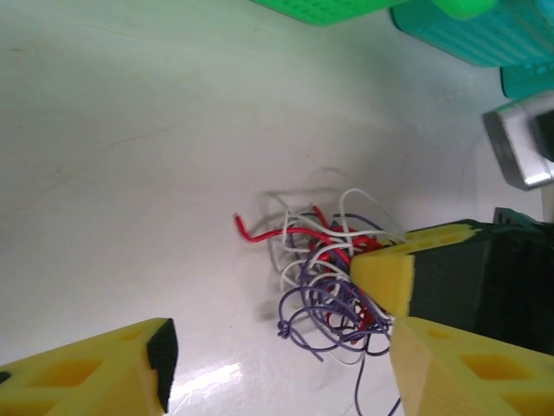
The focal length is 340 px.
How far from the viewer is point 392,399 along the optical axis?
0.849 feet

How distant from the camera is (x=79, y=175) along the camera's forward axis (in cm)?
13.4

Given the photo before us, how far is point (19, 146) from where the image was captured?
0.122 m

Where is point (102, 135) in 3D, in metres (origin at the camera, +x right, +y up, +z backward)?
(-0.072, 0.030, -0.140)

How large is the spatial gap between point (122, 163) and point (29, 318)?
0.220ft

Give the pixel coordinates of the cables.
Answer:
[325, 278]

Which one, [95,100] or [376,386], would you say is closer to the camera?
[95,100]

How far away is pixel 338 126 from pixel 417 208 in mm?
116

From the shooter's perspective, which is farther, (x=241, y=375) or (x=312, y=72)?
(x=312, y=72)

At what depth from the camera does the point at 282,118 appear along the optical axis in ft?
0.665

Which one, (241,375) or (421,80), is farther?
(421,80)

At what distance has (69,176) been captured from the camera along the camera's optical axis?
0.132 metres

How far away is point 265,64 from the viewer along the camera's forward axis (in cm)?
19.6

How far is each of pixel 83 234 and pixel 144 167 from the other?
37mm

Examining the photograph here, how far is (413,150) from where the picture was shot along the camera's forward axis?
0.297 m

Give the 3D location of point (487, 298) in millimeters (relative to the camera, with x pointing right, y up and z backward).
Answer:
(97, -42, -156)

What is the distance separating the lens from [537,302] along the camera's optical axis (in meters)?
0.148

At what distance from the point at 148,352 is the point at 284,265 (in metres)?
0.125
